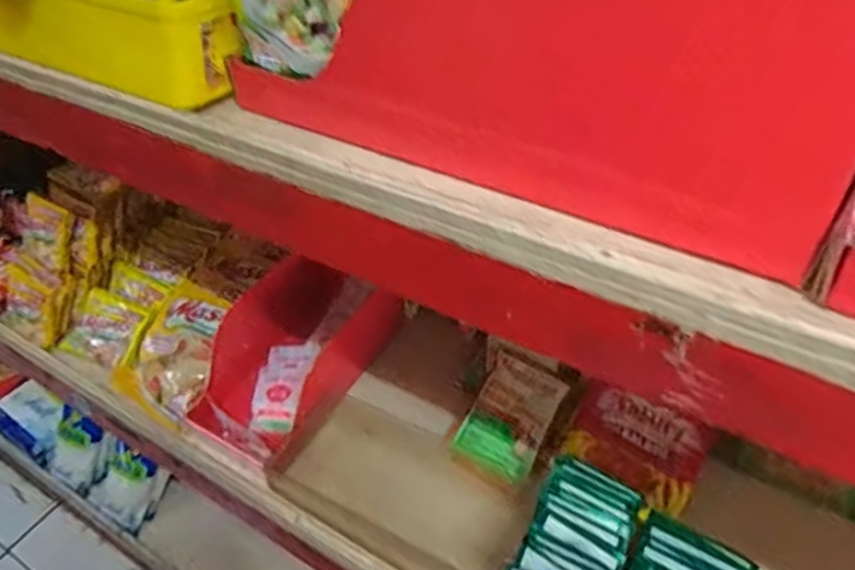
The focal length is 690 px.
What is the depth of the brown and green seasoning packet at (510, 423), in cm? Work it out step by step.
Edge pixels: (538, 362), (483, 473)
Real size ~ 12.2 cm
Size in the image = sqrt((538 - 483)**2 + (473 - 362)**2) = 124 px
Distance from the camera = focal length * real size / size in the image = 690 * 12.2 / 124 = 67.9 cm
